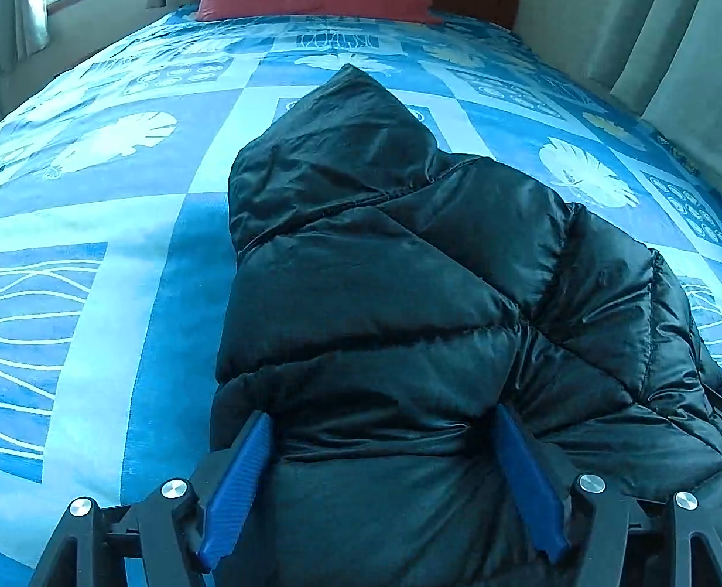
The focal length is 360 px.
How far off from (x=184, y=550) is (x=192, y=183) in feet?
0.735

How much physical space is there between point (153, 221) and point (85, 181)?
107 mm

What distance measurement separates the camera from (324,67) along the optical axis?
0.414 meters

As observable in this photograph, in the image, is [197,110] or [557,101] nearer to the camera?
[197,110]

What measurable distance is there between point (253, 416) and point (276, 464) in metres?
0.016

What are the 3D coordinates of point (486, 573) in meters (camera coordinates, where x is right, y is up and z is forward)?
(0.036, -0.081, 0.077)

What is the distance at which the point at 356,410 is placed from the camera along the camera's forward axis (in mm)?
97

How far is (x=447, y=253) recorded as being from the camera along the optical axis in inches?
4.38

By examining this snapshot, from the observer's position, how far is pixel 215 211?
7.90 inches

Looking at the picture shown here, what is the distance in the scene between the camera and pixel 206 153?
243 millimetres

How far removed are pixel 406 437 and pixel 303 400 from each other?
0.104 feet

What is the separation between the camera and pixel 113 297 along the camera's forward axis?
0.508 feet

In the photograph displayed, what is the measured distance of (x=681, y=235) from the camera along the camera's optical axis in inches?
11.03

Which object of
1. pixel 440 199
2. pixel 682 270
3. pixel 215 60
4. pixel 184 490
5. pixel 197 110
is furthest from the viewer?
pixel 215 60

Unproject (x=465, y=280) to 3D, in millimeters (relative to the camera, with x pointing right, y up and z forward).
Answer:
(32, 4, 107)

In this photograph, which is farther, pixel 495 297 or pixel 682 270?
pixel 682 270

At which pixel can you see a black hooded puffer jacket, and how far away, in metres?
[379, 282], 0.106 metres

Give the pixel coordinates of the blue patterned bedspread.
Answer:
(57, 295)

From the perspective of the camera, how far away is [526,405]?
0.338ft
